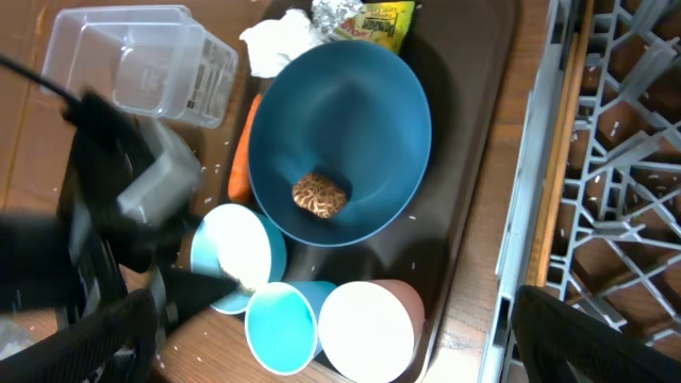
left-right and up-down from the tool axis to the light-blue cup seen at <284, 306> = 5.2cm left; 17.2cm down.
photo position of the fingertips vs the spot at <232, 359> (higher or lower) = Higher.
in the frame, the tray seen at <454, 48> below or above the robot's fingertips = Above.
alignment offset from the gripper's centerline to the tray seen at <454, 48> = 11.3cm right; 5.7cm up.
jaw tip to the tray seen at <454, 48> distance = 31.8cm.
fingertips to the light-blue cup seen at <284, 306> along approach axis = 18.6cm.
